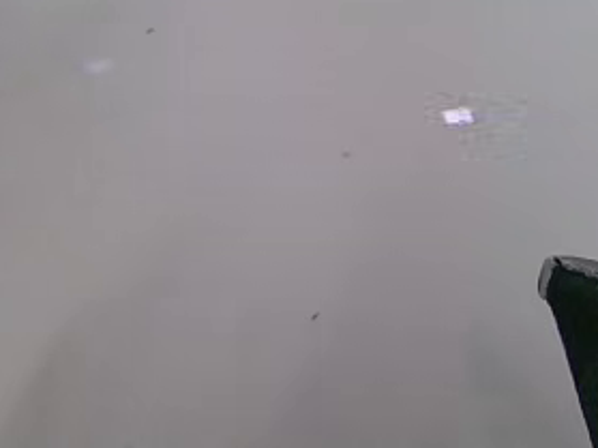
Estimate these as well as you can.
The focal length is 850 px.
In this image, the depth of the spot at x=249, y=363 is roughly 13.2 cm.
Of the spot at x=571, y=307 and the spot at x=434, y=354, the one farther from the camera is the spot at x=434, y=354.
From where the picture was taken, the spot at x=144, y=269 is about 14.9 cm away.
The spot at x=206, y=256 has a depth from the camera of 14.9 cm.
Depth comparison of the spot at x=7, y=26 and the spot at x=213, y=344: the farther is the spot at x=7, y=26.
